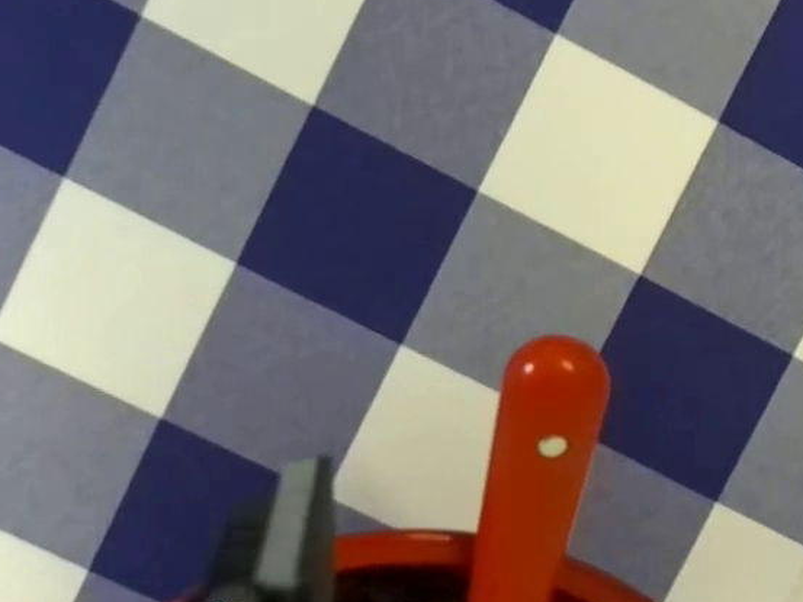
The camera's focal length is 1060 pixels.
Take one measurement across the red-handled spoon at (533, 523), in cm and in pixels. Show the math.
Actual size ≈ 1.7 cm
Opposite edges: (481, 510), (569, 532)
Size in the image = sqrt((569 - 481)^2 + (532 - 510)^2) = 91 px
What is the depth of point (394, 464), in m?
0.26
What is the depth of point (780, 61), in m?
0.26
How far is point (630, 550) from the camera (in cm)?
26.7
